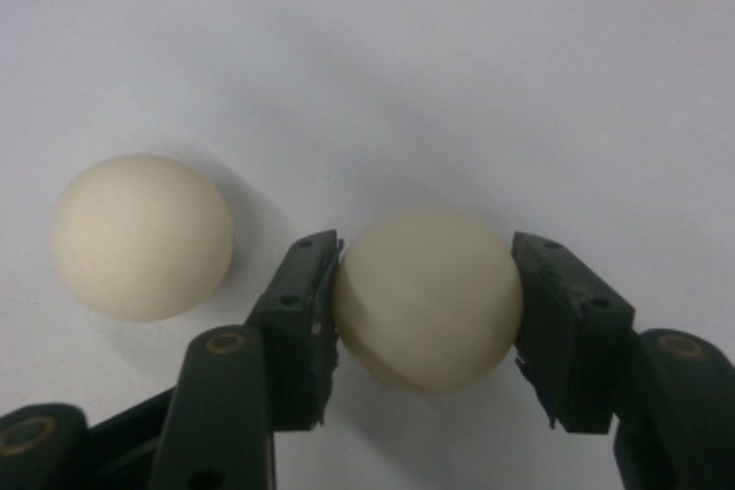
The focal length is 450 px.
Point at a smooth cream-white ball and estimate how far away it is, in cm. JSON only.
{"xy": [139, 229], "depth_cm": 9.0}
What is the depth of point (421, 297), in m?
0.070
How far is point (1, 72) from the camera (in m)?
0.133
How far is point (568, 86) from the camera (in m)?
0.151
